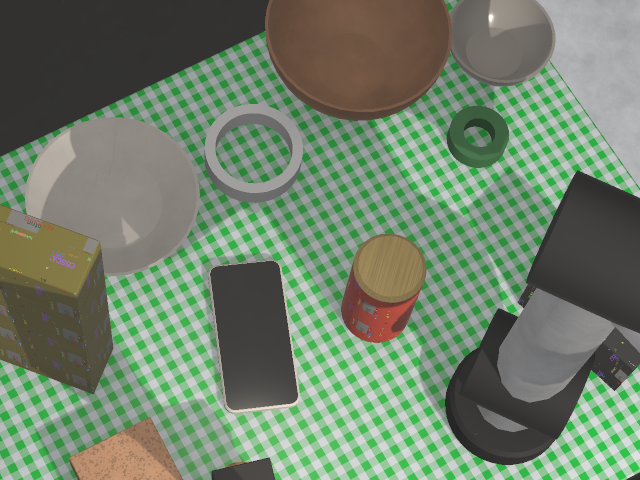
The camera's distance to the phone at (253, 337) comes out to 1.49 m.
The offset in depth of the bowl at (501, 40) relative to the spot at pixel (357, 254) is 0.23 m.
The spot at pixel (94, 479) sits 1.40 m from the camera.
From the lens, the spot at pixel (106, 43) is about 2.13 m away.
In this image, the depth of the spot at pixel (549, 1) is roughly 2.64 m.
The camera's distance to the spot at pixel (499, 12) comes out to 1.64 m.
